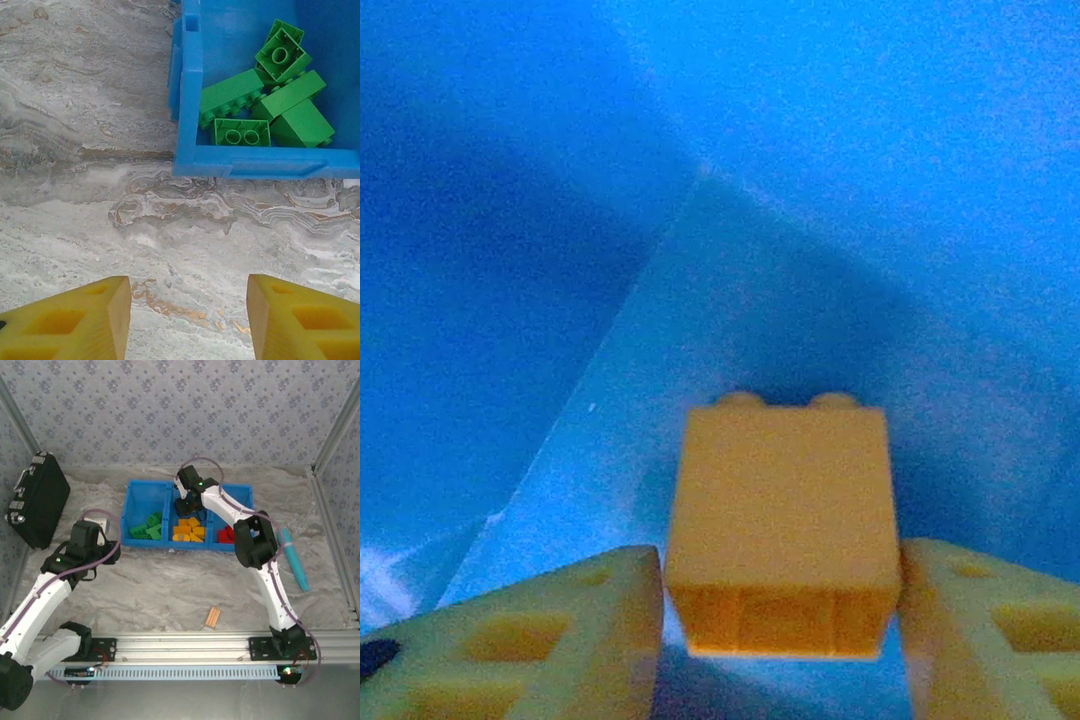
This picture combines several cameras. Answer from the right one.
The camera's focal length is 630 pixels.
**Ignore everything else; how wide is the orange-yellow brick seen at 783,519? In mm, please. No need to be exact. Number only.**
31

